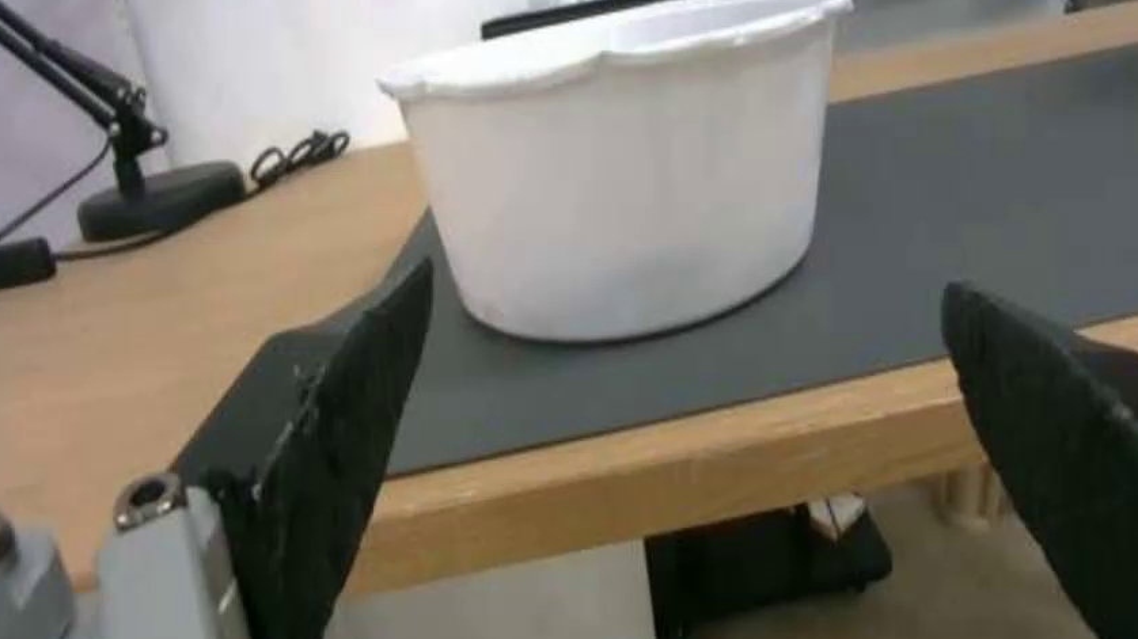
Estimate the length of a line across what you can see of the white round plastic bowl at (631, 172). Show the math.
Real size ≈ 18.8 cm
Edge pixels: (435, 215), (822, 132)
Size in pixels = sqrt((822 - 435)^2 + (215 - 132)^2) = 396 px
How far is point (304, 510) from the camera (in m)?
0.086
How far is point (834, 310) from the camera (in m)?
0.314
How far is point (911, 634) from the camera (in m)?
1.141
